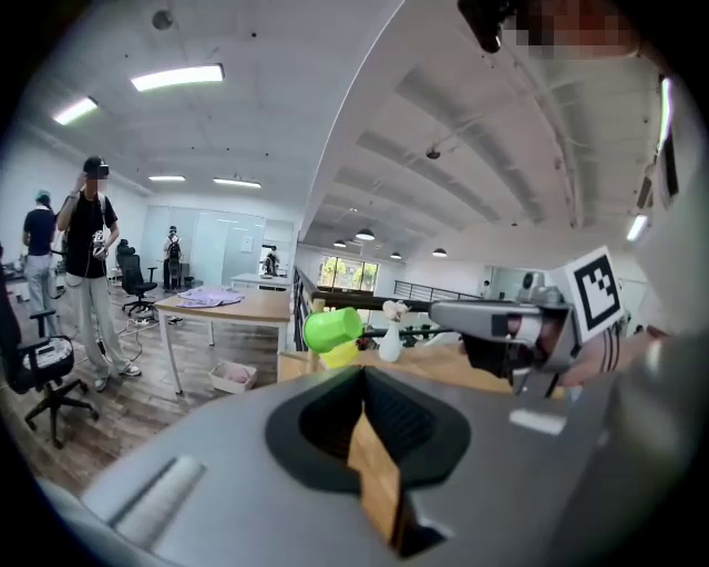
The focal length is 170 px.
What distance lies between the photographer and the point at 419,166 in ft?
10.246

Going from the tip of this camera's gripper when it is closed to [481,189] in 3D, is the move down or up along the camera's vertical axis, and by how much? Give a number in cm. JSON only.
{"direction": "up", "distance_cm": 241.5}

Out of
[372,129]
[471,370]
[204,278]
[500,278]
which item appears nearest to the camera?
[471,370]

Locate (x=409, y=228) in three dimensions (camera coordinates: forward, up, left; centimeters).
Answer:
(622.1, 209.3, -200.5)

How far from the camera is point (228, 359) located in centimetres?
150.7

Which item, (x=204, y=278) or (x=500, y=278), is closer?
(x=204, y=278)

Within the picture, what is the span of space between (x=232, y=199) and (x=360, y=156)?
3.810 metres

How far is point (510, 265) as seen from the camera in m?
4.367

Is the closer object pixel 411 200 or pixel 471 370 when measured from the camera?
pixel 471 370

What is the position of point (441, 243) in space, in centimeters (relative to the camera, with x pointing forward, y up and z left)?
(640.4, 161.6, -344.4)

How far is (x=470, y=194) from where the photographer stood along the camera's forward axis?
3.771 metres

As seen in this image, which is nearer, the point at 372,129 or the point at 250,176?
the point at 372,129

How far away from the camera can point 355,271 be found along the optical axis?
279.13 inches

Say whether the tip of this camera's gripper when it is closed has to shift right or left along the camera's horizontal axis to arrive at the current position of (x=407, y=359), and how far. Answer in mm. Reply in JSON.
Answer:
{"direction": "right", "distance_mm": 243}

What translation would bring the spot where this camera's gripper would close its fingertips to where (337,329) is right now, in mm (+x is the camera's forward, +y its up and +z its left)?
(121, -14, 37)

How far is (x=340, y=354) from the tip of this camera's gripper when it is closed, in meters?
0.250

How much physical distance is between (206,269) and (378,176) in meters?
5.489

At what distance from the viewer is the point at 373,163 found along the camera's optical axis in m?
3.396

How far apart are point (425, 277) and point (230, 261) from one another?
7175 mm

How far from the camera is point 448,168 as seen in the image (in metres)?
3.013

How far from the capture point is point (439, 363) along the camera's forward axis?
0.775 m

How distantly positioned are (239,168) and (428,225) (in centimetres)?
682.3

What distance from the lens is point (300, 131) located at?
96.89 inches

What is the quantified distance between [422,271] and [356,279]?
2930 millimetres

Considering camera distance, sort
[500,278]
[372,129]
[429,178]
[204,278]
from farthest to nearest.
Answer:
[500,278] > [204,278] > [429,178] > [372,129]

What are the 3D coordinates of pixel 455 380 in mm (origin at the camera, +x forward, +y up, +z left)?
(620, -438, -435)

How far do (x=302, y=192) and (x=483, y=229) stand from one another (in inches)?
247.75
